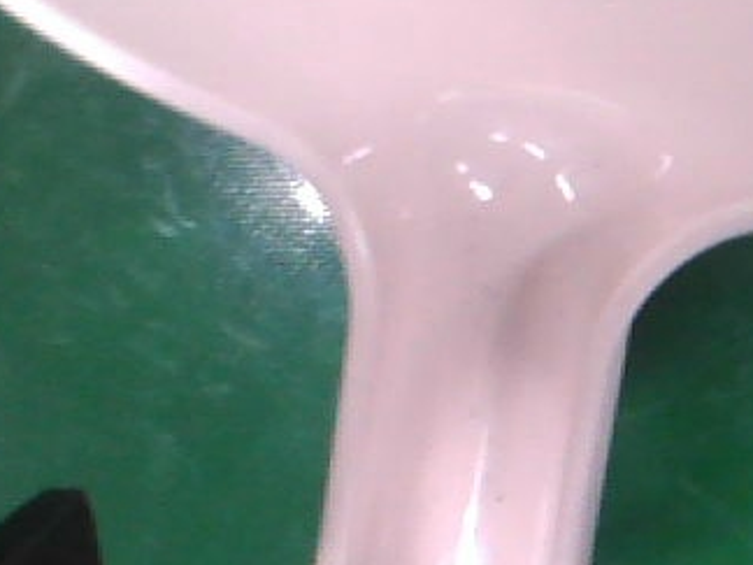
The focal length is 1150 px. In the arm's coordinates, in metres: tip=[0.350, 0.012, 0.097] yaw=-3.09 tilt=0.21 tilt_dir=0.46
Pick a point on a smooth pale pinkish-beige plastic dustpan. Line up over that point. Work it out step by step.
Smooth pale pinkish-beige plastic dustpan: pixel (572, 26)
Going straight down, the gripper lands at: (456, 558)
Offset right in the picture ≈ 0.004 m
Offset up in the picture ≈ 0.044 m
Picture right, in the arm's axes = (cos(yaw), sin(yaw)) = (cos(-3.09), sin(-3.09)) = (-0.999, -0.052)
Picture up, in the arm's axes = (-sin(yaw), cos(yaw)) = (0.052, -0.999)
Move = offset right × picture right + offset up × picture up = 0.004 × (-0.999, -0.052) + 0.044 × (0.052, -0.999) = (-0.002, -0.044) m
Target = tip + move = (0.350, 0.012) + (-0.002, -0.044) = (0.348, -0.032) m
Distance to move = √((-0.002)² + (-0.044)²) = 0.044 m
Lined up to begin with (within 0.02 m)? 0.044 ≥ 0.02, so no
